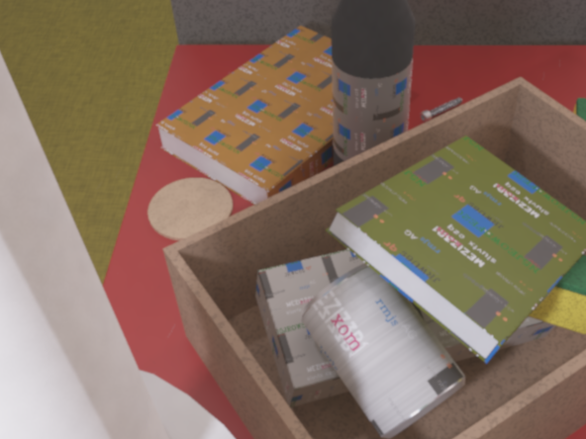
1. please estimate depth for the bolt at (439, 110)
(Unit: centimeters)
88.5 cm
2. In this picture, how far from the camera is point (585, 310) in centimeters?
57.7 cm
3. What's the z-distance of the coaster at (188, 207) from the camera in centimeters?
80.5 cm
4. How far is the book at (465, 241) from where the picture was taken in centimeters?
54.6 cm
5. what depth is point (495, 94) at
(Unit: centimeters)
72.2 cm
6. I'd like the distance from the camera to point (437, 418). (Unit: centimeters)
62.6 cm
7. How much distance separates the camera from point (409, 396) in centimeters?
52.1 cm
